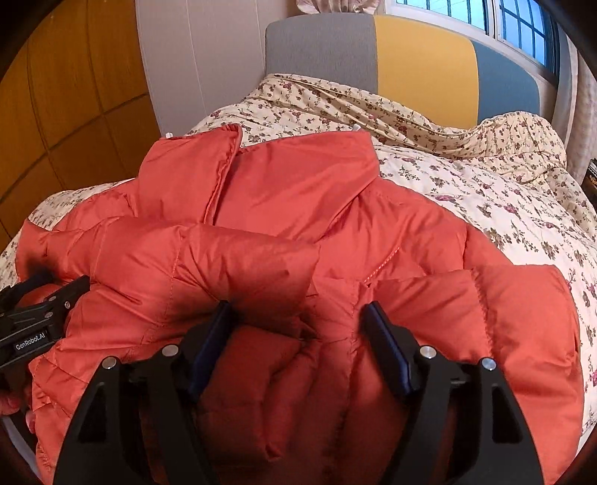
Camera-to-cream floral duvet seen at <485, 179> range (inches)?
14.0 in
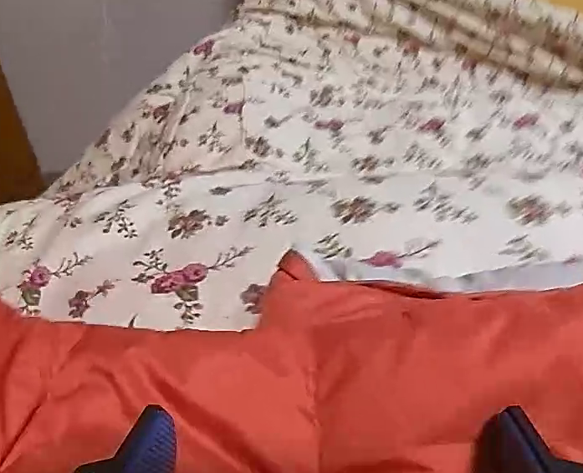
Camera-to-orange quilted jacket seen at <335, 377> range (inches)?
5.5 in
